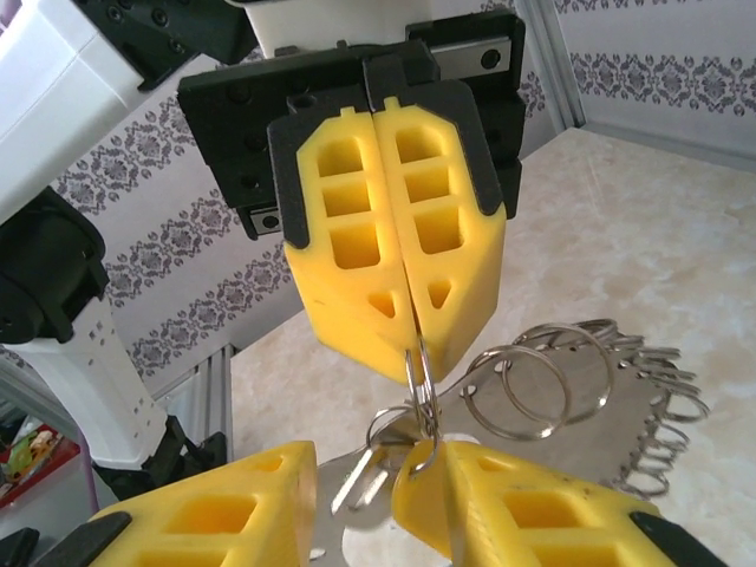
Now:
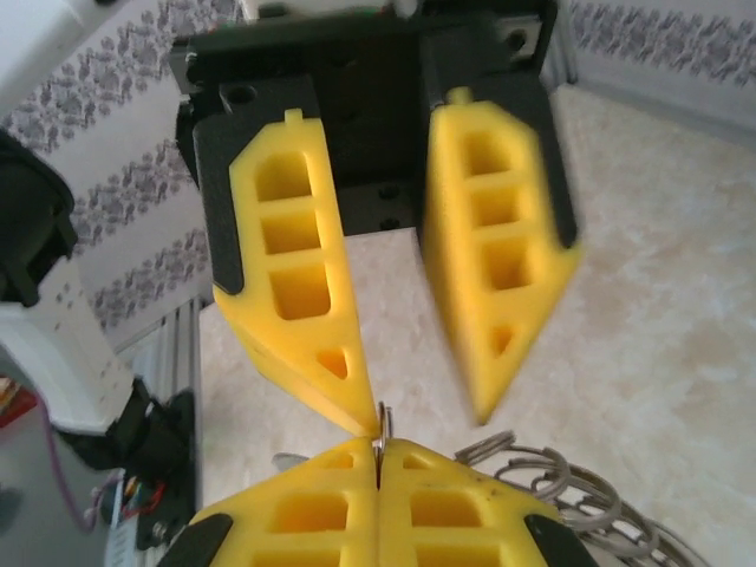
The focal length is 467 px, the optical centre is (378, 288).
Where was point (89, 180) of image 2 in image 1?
[131, 237]
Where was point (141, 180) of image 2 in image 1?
[177, 235]
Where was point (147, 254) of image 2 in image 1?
[181, 305]
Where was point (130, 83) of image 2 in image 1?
[169, 149]
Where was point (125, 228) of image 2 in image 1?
[162, 281]
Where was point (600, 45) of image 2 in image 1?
[601, 90]
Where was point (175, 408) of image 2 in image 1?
[208, 451]
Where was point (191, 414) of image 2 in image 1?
[224, 456]
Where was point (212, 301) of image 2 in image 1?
[242, 349]
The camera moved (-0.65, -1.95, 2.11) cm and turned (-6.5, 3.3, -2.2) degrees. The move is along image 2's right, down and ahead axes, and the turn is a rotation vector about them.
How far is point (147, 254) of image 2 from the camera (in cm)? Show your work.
Same point in image 1: (181, 305)
Lens distortion: small
Corrected for the turn = (181, 305) rotated by (6.5, -3.3, 2.2) degrees = (148, 243)
Shift in y = 243 - 254 = -11 px
Pixels from centre = 243 - 288 = -45 px
Depth = (focal length * move down - pixels from centre * move ahead) / shift = (467 * (-1.95) - (-45) * 2.11) / (-11) = (-910.65 - (-94.95)) / (-11) = -815.7 / (-11) = 74.2 cm
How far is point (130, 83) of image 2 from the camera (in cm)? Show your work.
Same point in image 1: (169, 149)
Lens distortion: small
Corrected for the turn = (169, 149) rotated by (6.5, -3.3, 2.2) degrees = (133, 75)
Shift in y = 75 - 83 = -8 px, too small to triangulate
Estimated depth: about 60.6 cm
